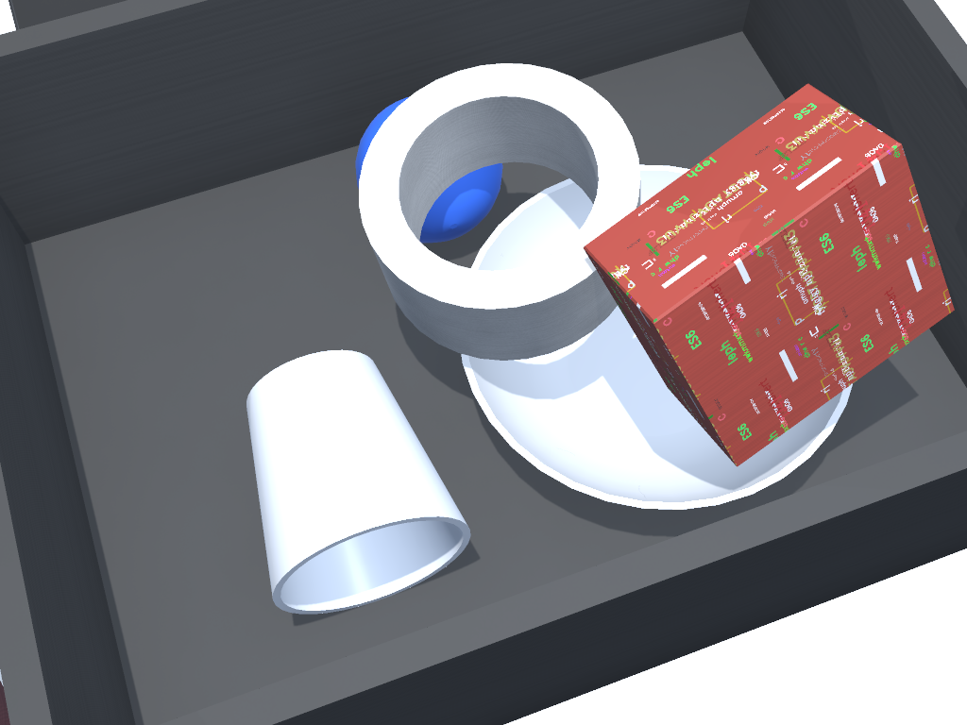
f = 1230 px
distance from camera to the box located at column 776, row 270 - 409 millimetres
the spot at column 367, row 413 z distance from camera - 468 millimetres
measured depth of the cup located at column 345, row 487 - 444 millimetres
